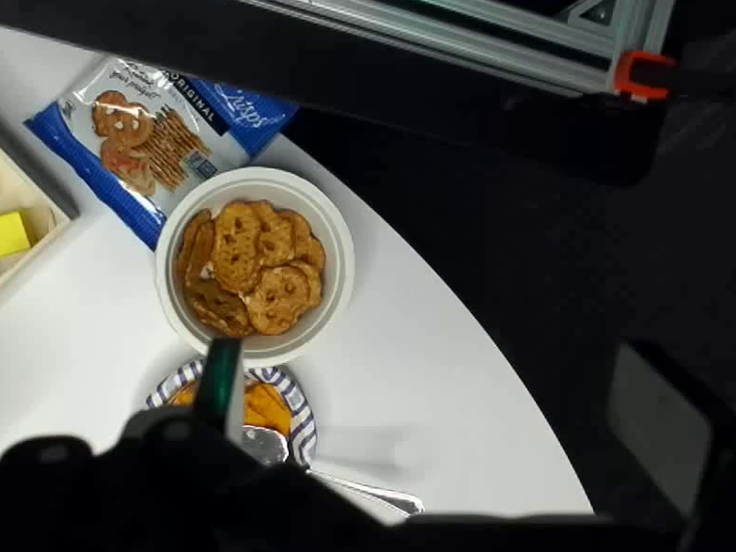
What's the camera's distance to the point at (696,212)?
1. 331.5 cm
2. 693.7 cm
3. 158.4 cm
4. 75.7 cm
3
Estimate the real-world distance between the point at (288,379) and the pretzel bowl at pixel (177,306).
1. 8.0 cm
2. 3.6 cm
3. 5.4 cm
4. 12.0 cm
4
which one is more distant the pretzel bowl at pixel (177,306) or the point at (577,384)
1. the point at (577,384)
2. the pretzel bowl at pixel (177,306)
1
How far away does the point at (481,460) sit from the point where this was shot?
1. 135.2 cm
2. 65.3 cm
2
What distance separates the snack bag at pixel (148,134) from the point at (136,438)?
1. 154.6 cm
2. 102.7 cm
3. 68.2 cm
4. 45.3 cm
4
